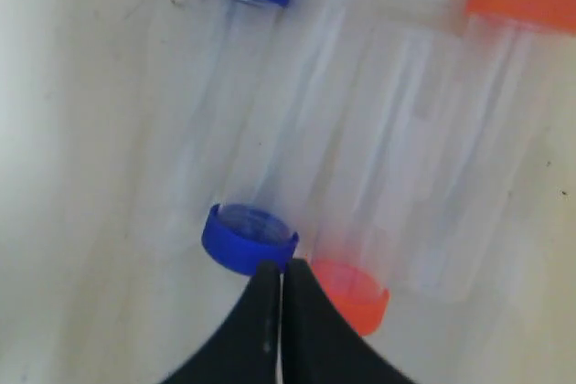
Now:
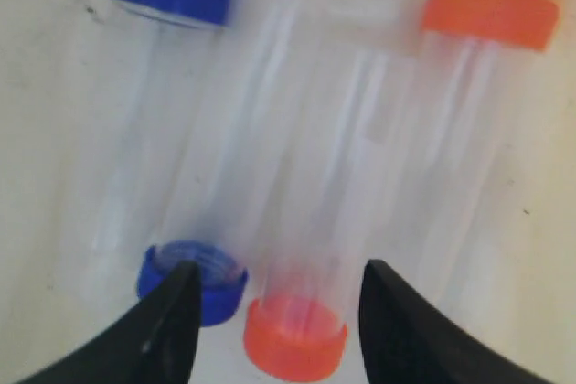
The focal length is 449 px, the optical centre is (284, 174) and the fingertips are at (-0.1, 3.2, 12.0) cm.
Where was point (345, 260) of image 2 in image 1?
[386, 234]
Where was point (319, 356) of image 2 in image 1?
[362, 313]
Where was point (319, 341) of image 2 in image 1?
[363, 303]
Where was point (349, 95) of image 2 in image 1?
[396, 74]
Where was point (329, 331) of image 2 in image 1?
[371, 295]
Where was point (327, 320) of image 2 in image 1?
[370, 286]
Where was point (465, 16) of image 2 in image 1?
out of view
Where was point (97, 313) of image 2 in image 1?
[166, 262]
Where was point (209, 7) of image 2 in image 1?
out of view
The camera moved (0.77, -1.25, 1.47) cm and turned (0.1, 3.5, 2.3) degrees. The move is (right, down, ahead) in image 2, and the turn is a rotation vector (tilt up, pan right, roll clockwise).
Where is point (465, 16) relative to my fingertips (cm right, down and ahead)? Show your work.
In image 1: out of view, so can't triangulate
Depth by eye ≈ 13.3 cm
Right of the camera = (x − centre x) × depth ÷ focal length = (465 − 284) × 13.3 ÷ 449 = 5.4 cm
Down from the camera = (y − centre y) × depth ÷ focal length = (16 − 174) × 13.3 ÷ 449 = -4.7 cm
From the fingertips = (right, down, depth) − fingertips = (5.4, -4.7, 13.3) − (-0.1, 3.2, 12.0) = (5.5, -7.9, 1.3) cm
Between the fingers? no
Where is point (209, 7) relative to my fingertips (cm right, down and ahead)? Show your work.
In image 1: out of view, so can't triangulate
Depth by eye ≈ 13.2 cm
Right of the camera = (x − centre x) × depth ÷ focal length = (209 − 284) × 13.2 ÷ 449 = -2.2 cm
Down from the camera = (y − centre y) × depth ÷ focal length = (7 − 174) × 13.2 ÷ 449 = -4.9 cm
From the fingertips = (right, down, depth) − fingertips = (-2.2, -4.9, 13.2) − (-0.1, 3.2, 12.0) = (-2.1, -8.1, 1.2) cm
Between the fingers? no
